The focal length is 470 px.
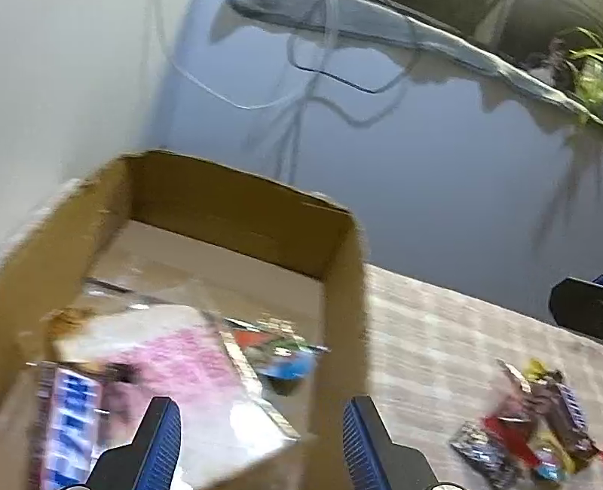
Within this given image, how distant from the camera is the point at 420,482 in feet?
0.261

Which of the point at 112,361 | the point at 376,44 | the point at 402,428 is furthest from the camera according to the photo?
the point at 376,44

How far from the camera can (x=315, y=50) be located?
606 mm

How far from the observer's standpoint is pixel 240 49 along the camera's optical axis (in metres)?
0.608

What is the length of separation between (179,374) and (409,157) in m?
0.586

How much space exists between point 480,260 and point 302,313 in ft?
1.911

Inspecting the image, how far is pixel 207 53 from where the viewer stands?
61.1cm

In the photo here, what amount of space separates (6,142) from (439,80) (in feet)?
1.856

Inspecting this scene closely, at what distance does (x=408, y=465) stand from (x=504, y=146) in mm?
682

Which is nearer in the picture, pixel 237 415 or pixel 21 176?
pixel 237 415

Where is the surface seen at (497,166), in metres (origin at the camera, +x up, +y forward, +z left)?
(0.128, 0.684, -0.311)

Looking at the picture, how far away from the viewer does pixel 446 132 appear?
2.168 ft

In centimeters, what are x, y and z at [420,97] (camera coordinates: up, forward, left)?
(21.5, 63.6, -17.5)

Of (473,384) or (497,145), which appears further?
(497,145)

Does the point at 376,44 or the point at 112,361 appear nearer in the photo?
the point at 112,361

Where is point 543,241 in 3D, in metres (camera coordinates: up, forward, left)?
(0.014, 0.747, -0.431)

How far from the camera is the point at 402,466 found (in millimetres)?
85

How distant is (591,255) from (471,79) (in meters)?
0.414

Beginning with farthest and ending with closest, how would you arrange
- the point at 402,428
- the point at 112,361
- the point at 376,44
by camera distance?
the point at 376,44 → the point at 402,428 → the point at 112,361

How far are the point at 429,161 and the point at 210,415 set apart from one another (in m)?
0.605

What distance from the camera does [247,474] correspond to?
15.6 cm

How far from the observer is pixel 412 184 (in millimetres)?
710

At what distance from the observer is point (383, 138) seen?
673 millimetres
